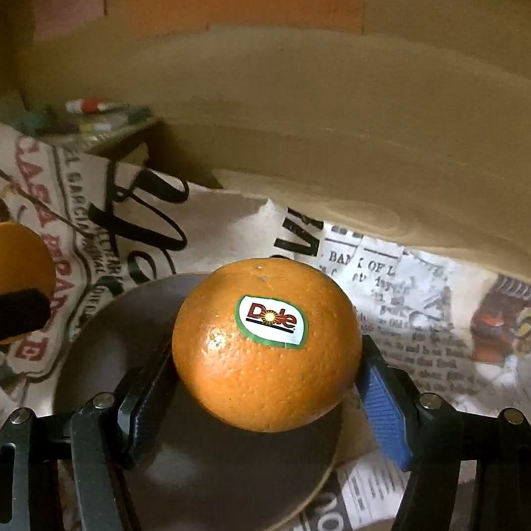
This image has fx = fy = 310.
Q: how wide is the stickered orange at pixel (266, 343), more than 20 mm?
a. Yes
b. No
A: a
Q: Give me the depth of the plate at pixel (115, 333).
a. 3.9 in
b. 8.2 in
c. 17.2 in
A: b
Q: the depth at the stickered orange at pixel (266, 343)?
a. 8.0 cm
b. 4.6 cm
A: a
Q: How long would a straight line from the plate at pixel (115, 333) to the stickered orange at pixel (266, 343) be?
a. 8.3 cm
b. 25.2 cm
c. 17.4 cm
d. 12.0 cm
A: c
